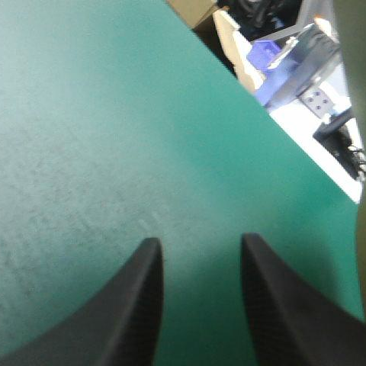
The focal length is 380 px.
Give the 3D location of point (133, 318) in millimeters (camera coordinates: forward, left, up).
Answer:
(79, 10, -27)

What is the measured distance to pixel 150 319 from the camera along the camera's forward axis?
0.10m

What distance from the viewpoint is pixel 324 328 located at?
6.9 centimetres

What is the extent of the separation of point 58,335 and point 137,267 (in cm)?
2.9

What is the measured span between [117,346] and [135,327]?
13 millimetres

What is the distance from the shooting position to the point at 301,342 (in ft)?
0.21

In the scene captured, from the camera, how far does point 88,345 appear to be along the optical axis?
6.6cm

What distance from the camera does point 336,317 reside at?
0.07 meters

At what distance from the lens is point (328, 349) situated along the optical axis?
0.202 feet

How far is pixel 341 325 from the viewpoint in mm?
69

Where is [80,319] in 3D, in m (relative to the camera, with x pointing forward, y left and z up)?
(0.076, 0.020, -0.026)

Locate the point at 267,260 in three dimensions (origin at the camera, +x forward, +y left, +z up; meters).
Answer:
(0.097, -0.022, -0.020)

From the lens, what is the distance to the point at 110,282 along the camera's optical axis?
9.1 cm

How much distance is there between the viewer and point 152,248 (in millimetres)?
108
